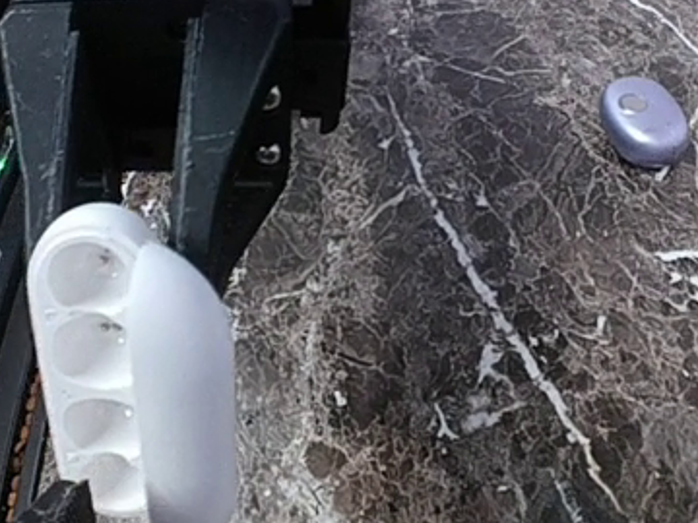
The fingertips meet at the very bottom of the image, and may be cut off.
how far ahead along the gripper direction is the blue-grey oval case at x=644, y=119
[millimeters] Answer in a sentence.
The blue-grey oval case at x=644, y=119 lies ahead of the gripper tips, along the gripper axis, by 252 mm.

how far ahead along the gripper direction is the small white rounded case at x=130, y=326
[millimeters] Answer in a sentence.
The small white rounded case at x=130, y=326 lies ahead of the gripper tips, along the gripper axis, by 20 mm.

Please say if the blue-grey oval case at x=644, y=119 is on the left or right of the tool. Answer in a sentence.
To bring the tool in line with the blue-grey oval case at x=644, y=119, nudge it right.

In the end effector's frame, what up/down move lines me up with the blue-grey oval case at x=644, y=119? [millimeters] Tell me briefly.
Shift 23 mm down.

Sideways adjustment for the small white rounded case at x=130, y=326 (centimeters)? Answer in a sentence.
The sideways correction needed to align the end effector with the small white rounded case at x=130, y=326 is 2.9 cm left.

